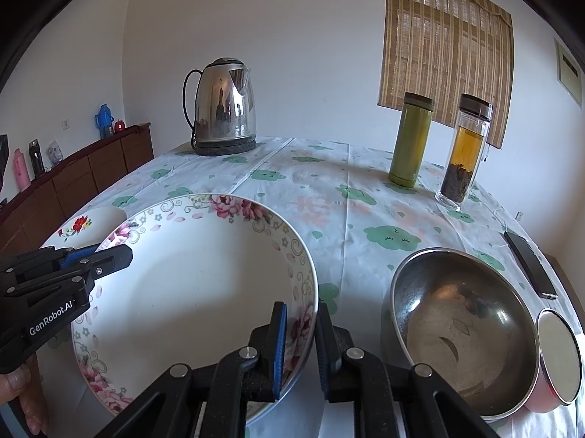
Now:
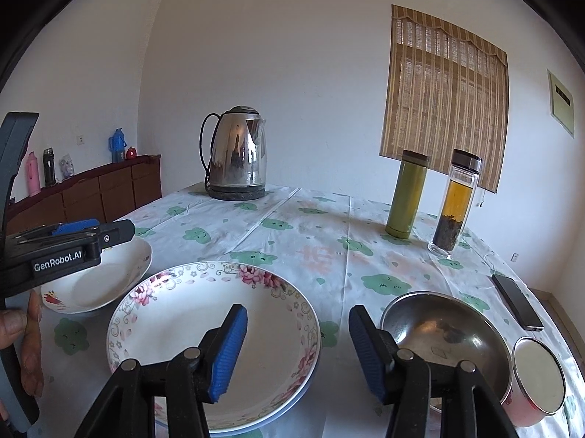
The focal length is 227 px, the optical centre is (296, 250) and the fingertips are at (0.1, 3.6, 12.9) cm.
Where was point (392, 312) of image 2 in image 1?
[404, 273]
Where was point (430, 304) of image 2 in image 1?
[449, 264]
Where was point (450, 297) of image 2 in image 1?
[470, 257]
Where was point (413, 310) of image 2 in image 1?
[428, 271]
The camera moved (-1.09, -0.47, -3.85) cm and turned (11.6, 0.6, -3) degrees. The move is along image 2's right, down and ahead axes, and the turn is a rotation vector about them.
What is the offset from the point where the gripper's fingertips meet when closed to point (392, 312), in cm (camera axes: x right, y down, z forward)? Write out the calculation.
Match in image 1: (404, 273)
Lens distortion: too large to triangulate
Depth by eye ~ 16.0 cm
Right of the camera ~ 7.4 cm
Down from the camera ~ 4.8 cm
Offset = (right, down, depth) - fingertips = (7.4, 4.8, 16.0) - (0.1, 3.6, 12.9) = (7.3, 1.2, 3.1) cm
Between the fingers? no
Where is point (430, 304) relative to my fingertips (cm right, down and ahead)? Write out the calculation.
Match in image 1: (449, 264)
Lens distortion: large, but it has little effect on this depth
Corrected for the turn = (449, 264) rotated by (-11.6, -0.6, 3) degrees = (449, 319)
Shift in x = 449 - 430 = 19 px
Pixels from centre = 449 - 296 = 153 px
Depth = (focal length * move right - pixels from centre * move ahead) / shift = (227 * (-1.09) - 153 * (-3.85)) / 19 = (-247.43 - (-589.05)) / 19 = 341.62 / 19 = 18.0 cm
Right of the camera ~ 12.5 cm
Down from the camera ~ 5.0 cm
Offset = (right, down, depth) - fingertips = (12.5, 5.0, 18.0) - (0.1, 3.6, 12.9) = (12.4, 1.4, 5.1) cm
Between the fingers? no
